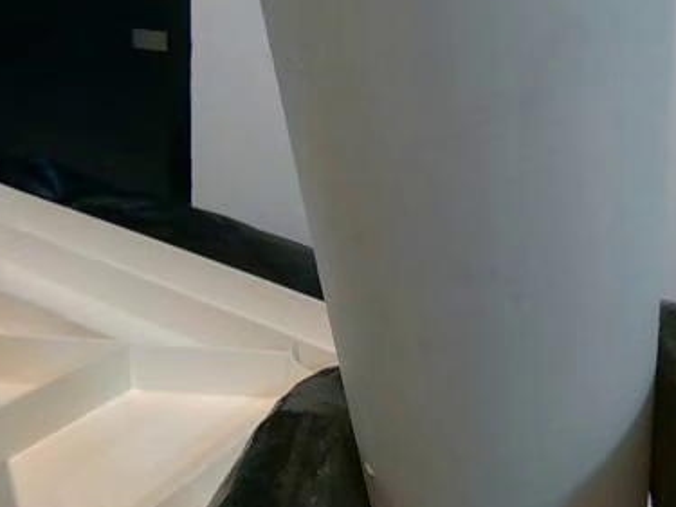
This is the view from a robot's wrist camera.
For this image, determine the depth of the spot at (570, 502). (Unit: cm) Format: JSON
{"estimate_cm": 6.8}
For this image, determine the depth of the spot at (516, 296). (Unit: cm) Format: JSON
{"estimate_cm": 6.0}
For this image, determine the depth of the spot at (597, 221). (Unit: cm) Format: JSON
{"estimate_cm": 5.9}
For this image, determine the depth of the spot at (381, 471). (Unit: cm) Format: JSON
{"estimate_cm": 7.2}
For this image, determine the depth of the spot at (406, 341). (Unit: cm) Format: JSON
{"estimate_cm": 6.4}
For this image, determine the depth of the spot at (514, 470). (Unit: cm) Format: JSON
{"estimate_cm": 6.5}
